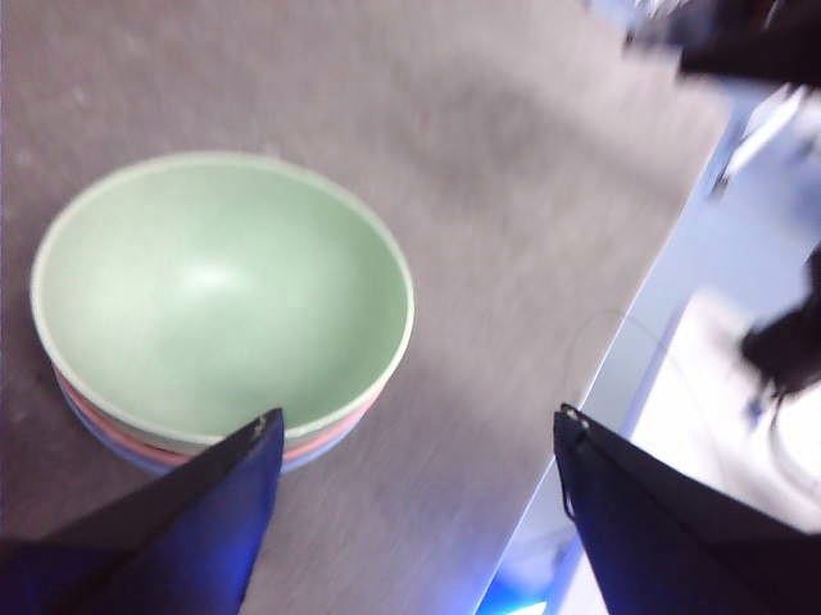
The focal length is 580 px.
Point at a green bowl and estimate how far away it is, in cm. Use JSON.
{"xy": [214, 288], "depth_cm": 33.2}
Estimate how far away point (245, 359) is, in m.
0.330
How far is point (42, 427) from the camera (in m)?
0.292
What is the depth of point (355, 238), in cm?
30.0
